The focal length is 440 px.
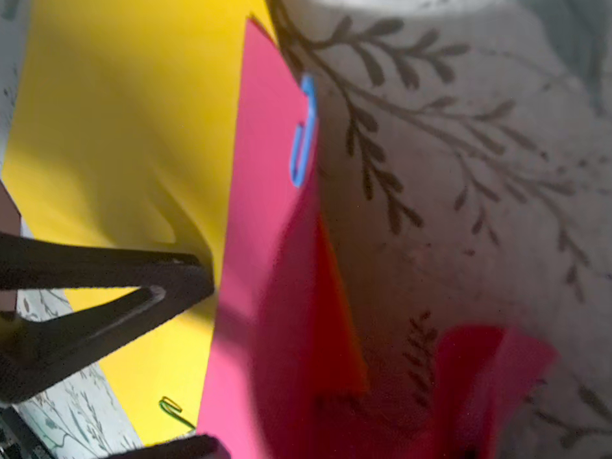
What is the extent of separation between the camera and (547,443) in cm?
7.5

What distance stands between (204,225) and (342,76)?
2.60 inches

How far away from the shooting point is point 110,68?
146mm

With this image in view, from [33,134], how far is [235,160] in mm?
135

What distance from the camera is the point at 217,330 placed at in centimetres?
14.7

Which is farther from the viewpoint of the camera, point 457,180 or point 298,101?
point 298,101

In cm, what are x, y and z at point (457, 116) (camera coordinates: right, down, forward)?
(2.6, -1.8, 7.1)

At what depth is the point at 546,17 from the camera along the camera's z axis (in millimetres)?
57

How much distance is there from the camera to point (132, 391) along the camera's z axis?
22.0cm

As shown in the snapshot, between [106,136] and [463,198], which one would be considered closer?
[463,198]

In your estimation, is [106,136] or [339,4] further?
[106,136]

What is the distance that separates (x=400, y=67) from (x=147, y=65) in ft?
0.265

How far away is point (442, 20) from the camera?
0.069 meters

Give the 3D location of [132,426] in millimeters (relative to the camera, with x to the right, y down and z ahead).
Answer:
(-84, 92, 240)

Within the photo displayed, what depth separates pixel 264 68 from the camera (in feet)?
0.324

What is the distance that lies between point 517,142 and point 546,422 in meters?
0.049

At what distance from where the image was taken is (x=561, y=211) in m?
0.062
